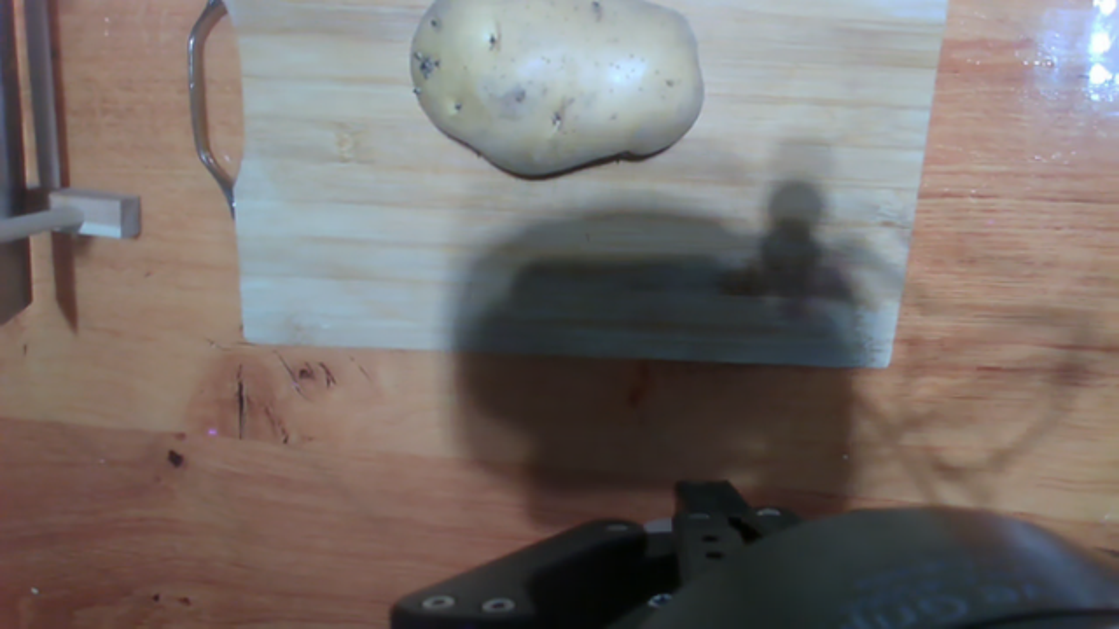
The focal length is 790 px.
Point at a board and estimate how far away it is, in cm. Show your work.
Position in the image: (712, 252)
Opposite edges: (236, 183), (918, 183)
Size in the image = 918 - 236 = 682 px
Actual size: about 33.1 cm
Distance from the camera = focal length * actual size / size in the image = 790 * 33.1 / 682 = 38.3 cm
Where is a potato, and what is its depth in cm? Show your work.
Position in the image: (556, 81)
Opposite edges: (415, 88), (701, 88)
Size in the image = 701 - 415 = 286 px
Actual size: about 11.9 cm
Distance from the camera = focal length * actual size / size in the image = 790 * 11.9 / 286 = 32.9 cm
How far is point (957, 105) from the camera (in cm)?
38.5
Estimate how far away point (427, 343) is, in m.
0.409
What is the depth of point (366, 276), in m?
0.397
